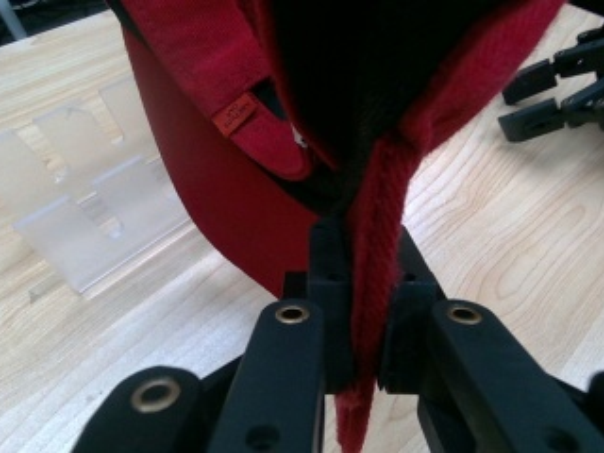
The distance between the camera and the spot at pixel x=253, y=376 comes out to 6 cm.
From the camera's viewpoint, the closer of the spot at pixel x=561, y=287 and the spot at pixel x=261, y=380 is the spot at pixel x=261, y=380.
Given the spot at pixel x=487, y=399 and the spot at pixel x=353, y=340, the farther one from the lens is the spot at pixel x=353, y=340.
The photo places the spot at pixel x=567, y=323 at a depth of 27 cm.
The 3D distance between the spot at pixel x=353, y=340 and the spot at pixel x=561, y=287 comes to 27 cm.
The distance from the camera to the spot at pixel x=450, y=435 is 7 cm.
